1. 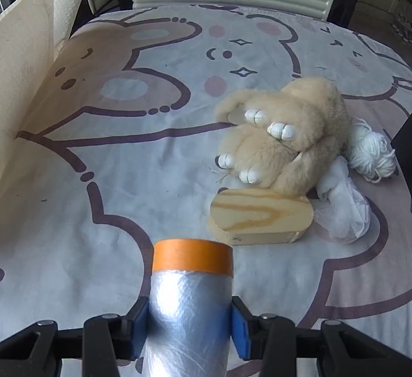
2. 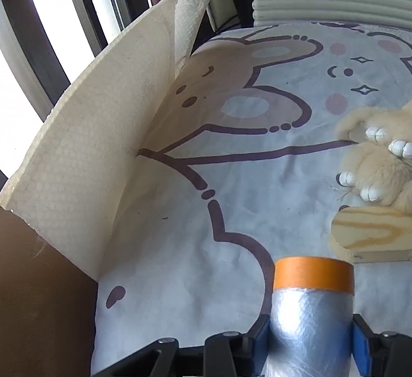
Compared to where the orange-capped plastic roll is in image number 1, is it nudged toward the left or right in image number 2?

Right

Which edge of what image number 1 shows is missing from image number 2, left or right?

Right

